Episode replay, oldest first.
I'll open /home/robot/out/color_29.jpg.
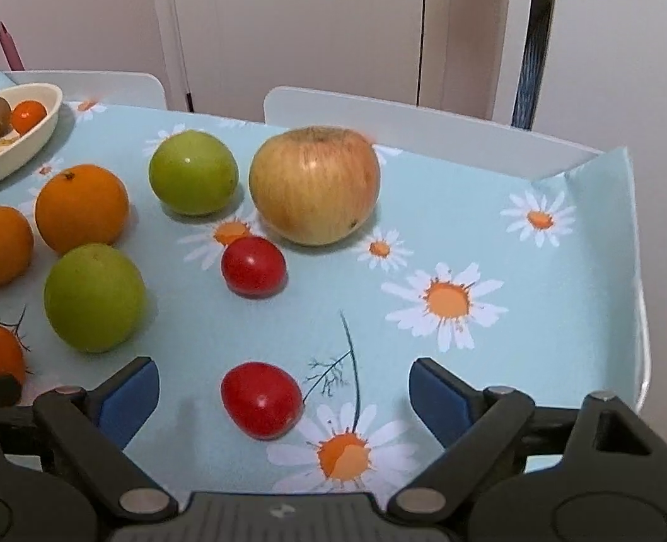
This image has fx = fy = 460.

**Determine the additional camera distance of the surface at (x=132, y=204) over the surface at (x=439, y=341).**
about 7.7 cm

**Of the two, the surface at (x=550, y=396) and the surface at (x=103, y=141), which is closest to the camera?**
the surface at (x=550, y=396)

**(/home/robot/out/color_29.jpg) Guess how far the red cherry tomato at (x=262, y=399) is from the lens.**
about 18.1 cm

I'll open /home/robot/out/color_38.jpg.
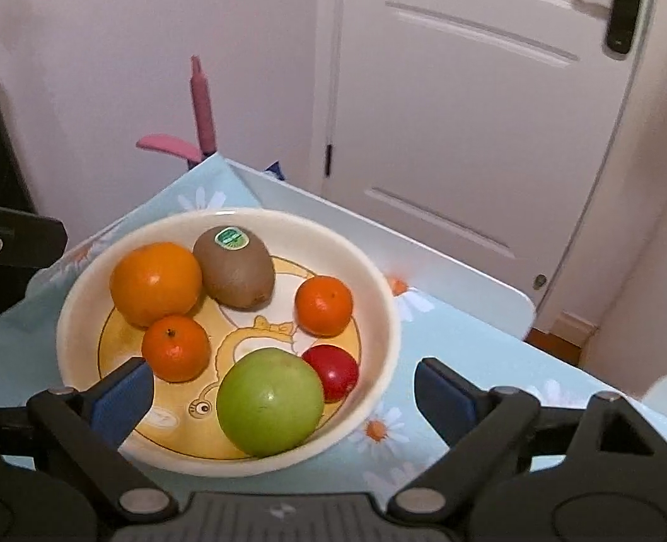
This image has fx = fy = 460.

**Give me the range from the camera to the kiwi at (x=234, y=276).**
about 28.8 cm

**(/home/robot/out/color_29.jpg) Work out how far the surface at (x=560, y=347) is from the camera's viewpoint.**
about 22.4 cm

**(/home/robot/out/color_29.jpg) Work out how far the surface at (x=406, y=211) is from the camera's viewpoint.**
about 30.1 cm

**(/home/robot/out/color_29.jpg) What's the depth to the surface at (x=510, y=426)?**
about 8.1 cm

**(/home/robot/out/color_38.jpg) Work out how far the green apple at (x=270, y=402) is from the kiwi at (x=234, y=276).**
about 10.2 cm

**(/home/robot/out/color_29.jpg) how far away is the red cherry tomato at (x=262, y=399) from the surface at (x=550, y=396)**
about 13.6 cm

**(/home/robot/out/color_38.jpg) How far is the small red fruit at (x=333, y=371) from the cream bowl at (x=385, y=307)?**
about 5.6 cm

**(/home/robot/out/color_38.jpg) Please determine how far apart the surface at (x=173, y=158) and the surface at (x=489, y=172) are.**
about 79.2 cm

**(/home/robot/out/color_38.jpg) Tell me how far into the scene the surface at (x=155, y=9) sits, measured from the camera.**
about 72.7 cm

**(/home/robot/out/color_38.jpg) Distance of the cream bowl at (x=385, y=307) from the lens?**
about 28.3 cm

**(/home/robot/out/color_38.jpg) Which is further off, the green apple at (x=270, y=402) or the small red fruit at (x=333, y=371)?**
the small red fruit

